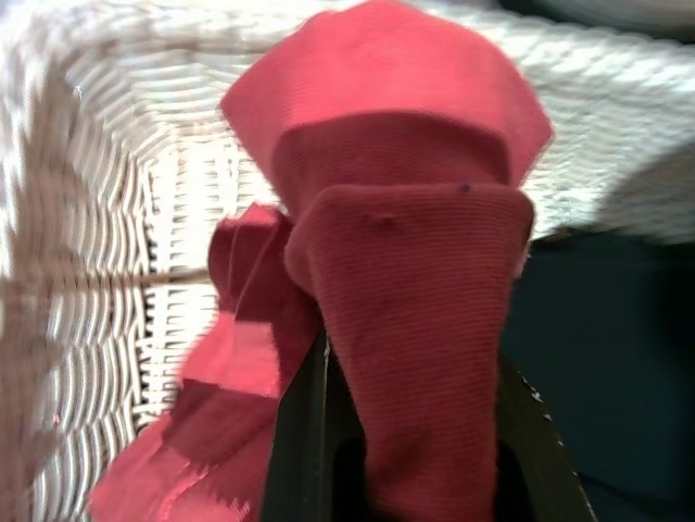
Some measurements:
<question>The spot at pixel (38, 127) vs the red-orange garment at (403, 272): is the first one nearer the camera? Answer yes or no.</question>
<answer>no</answer>
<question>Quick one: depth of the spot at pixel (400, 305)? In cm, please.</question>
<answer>Maybe 6.7 cm.</answer>
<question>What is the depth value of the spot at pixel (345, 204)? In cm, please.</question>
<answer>Maybe 6.8 cm.</answer>
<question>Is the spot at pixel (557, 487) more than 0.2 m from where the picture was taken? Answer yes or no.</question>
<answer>no</answer>
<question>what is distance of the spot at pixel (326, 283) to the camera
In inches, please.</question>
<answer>Around 2.7 in.</answer>
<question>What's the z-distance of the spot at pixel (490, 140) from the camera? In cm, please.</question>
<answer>7.9 cm.</answer>
